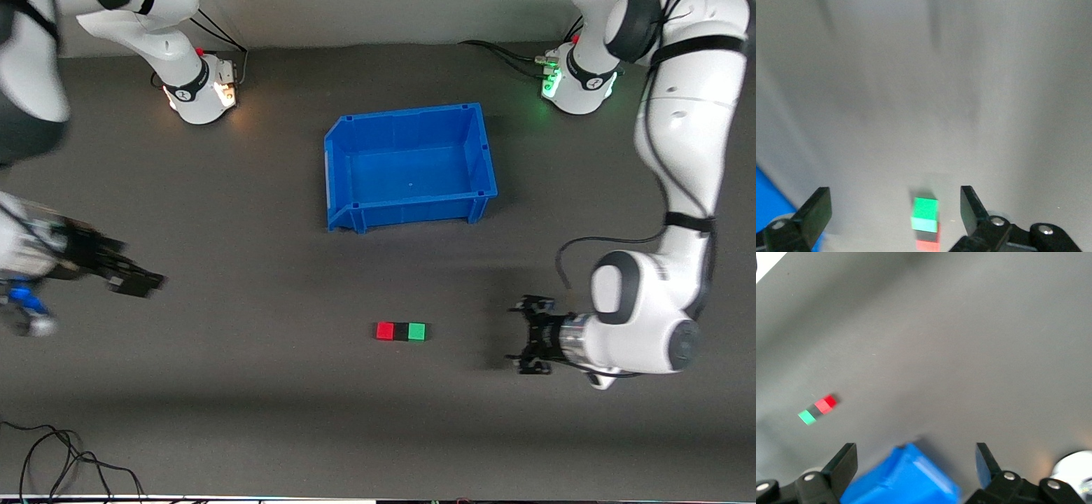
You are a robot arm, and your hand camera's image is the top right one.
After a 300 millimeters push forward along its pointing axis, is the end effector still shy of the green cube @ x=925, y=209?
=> no
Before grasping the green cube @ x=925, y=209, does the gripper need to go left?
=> no
